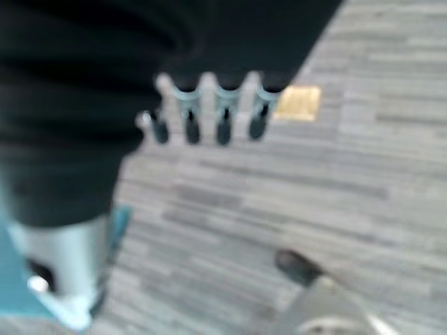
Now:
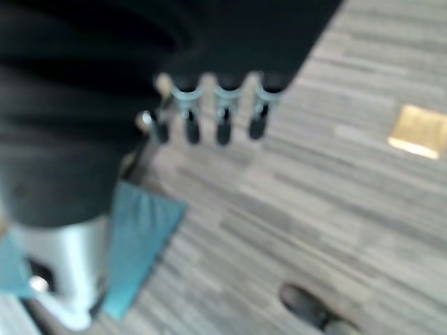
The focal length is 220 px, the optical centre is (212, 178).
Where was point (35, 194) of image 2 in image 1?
on the gripper
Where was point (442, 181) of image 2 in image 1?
[319, 136]
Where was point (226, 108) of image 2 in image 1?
on the gripper
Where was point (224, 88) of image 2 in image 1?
on the gripper
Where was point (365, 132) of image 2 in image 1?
hidden
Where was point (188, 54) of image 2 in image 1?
on the gripper
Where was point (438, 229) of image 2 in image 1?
[325, 174]
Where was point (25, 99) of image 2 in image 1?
on the gripper
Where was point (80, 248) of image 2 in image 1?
on the gripper
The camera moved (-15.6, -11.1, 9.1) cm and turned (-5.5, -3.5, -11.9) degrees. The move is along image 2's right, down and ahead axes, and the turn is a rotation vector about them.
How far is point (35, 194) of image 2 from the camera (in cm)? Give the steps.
Match in image 1: it moves with the camera, so can't triangulate
Depth ≈ 8.9 cm
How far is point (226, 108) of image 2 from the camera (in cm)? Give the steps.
Match in image 1: it moves with the camera, so can't triangulate
Depth ≈ 14.4 cm
